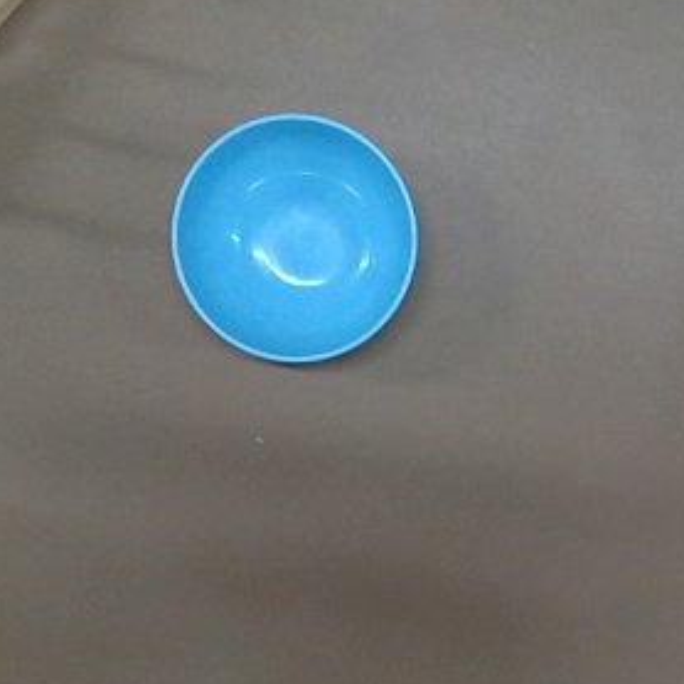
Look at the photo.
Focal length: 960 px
In reality, the blue bowl @ (298, 239) is fourteen centimetres wide.
Along the camera's viewing axis, the blue bowl @ (298, 239) is fifty-six centimetres out.
